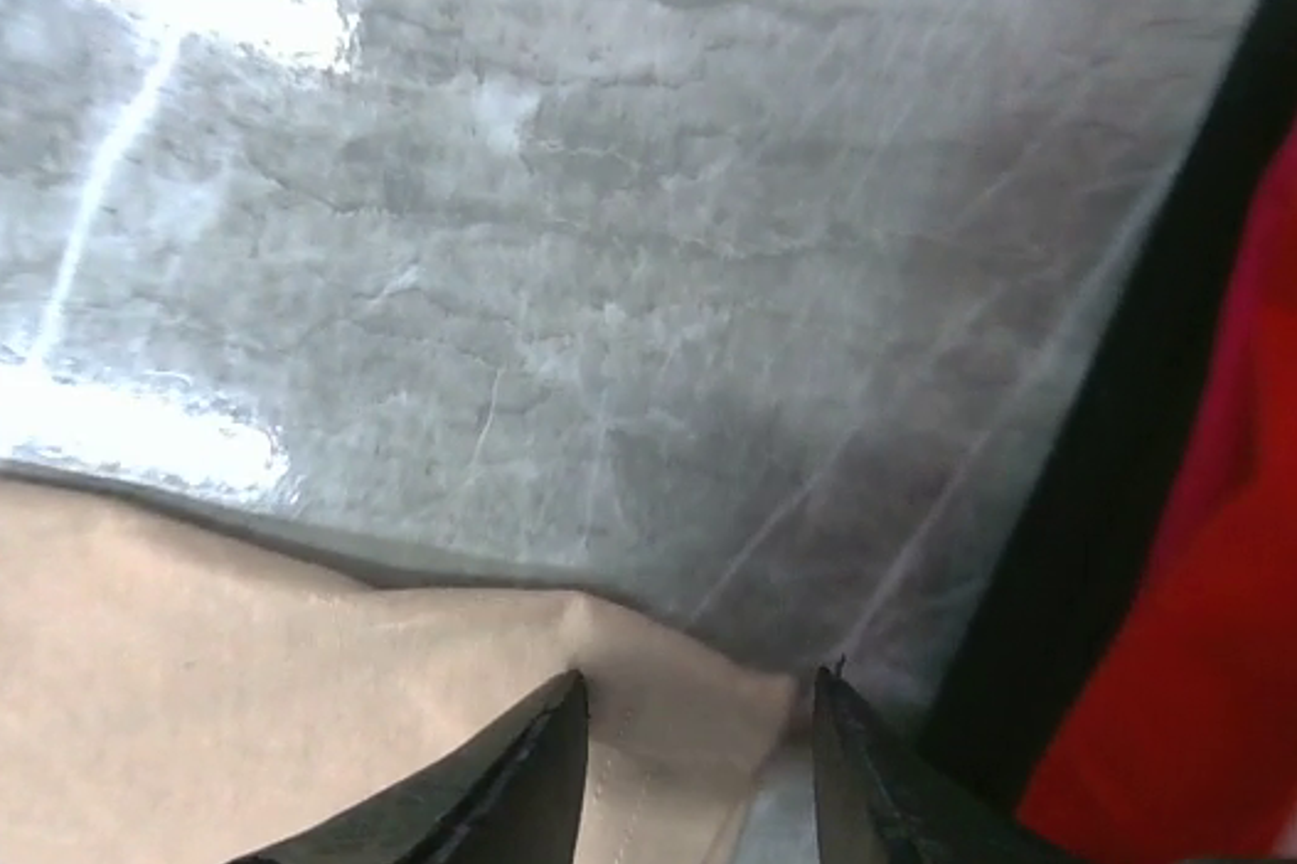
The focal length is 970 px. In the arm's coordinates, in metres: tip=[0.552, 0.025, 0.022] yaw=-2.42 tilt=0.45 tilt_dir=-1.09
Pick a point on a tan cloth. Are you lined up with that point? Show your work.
Tan cloth: pixel (161, 695)
Going straight down, the gripper lands at: (693, 680)
Error right in the picture ≈ -0.080 m
Error up in the picture ≈ 0.003 m
Picture right, in the arm's axes = (cos(yaw), sin(yaw)) = (cos(-2.42), sin(-2.42)) = (-0.751, -0.661)
Picture up, in the arm's axes = (-sin(yaw), cos(yaw)) = (0.661, -0.751)
Move = error right × picture right + error up × picture up = -0.080 × (-0.751, -0.661) + 0.003 × (0.661, -0.751) = (0.062, 0.051) m
Target = tip + move = (0.552, 0.025) + (0.062, 0.051) = (0.614, 0.076) m
Distance to move = √(0.062² + 0.051²) = 0.080 m
Lined up (within 0.02 m)? 0.080 ≥ 0.02, so no
